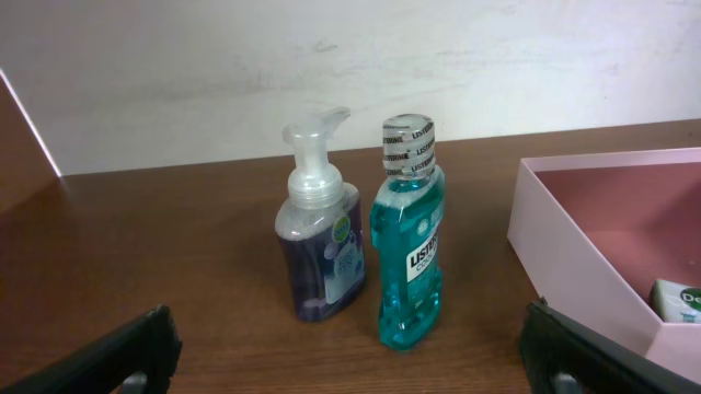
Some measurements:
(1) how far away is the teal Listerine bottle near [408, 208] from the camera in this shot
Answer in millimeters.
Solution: 211 millimeters.
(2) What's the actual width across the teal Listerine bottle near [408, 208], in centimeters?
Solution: 4.4 centimeters.
